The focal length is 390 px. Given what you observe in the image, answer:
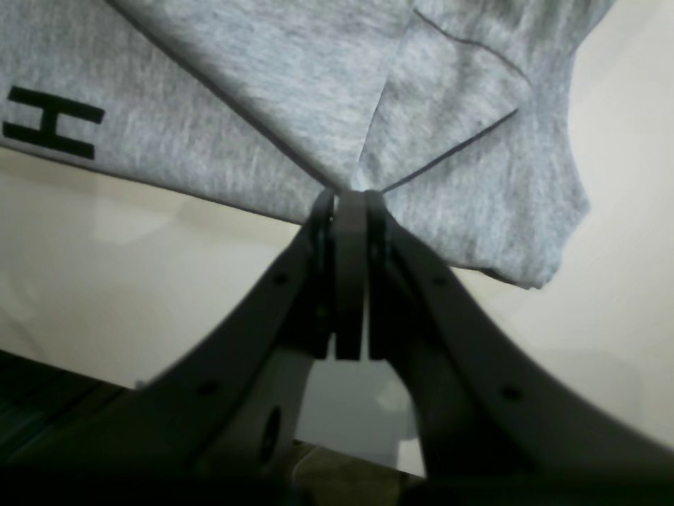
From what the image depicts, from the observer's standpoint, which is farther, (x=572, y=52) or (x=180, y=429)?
(x=572, y=52)

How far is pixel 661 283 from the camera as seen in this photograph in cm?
16.1

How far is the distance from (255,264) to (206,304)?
2.8cm

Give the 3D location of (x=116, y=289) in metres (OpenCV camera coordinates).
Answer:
(-0.095, 0.016, 0.171)

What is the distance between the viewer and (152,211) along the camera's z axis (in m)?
0.17

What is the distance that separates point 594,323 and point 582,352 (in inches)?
0.56

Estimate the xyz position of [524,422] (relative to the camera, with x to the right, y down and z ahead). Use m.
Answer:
(0.025, 0.023, 0.050)

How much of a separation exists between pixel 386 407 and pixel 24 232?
0.17 metres

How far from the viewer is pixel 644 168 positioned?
0.15 m

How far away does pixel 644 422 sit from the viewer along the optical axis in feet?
0.57

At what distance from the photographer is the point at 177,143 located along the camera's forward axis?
0.508 feet

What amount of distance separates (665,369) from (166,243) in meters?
0.23

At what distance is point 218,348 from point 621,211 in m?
0.17

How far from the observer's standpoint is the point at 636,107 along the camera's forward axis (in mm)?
146

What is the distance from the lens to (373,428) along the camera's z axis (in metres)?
0.18

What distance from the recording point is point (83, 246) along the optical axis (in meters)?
0.17

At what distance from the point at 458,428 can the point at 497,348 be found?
1.4 centimetres

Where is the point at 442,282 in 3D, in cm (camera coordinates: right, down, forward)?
(2.2, 0.6, 8.0)

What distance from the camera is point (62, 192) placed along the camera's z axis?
0.17 metres

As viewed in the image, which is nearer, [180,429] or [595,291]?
[180,429]

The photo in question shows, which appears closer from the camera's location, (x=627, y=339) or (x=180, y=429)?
(x=180, y=429)
